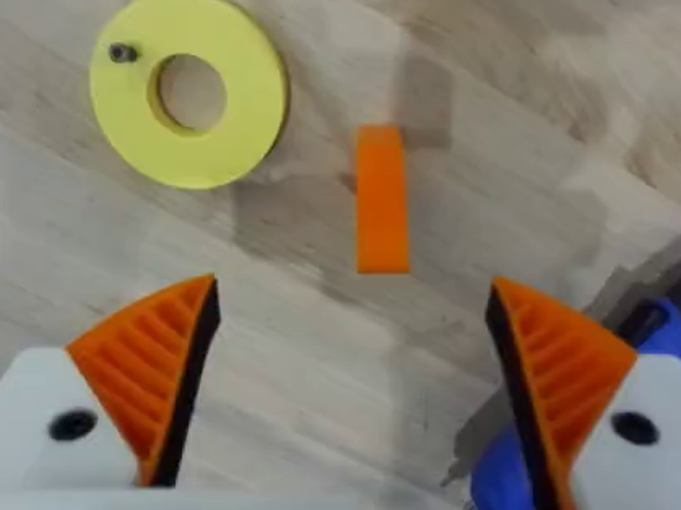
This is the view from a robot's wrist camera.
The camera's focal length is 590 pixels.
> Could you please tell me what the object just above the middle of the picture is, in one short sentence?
It is an orange rectangular block.
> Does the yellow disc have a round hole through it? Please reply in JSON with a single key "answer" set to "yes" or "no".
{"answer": "yes"}
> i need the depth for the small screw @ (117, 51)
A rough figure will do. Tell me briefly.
That's 10 inches.
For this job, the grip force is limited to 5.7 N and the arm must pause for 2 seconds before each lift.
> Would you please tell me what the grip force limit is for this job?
5.7 N
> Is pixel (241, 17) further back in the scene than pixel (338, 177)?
No
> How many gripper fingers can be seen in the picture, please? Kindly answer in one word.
Two
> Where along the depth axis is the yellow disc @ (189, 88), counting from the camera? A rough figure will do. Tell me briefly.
The yellow disc @ (189, 88) sits about 11 inches away.
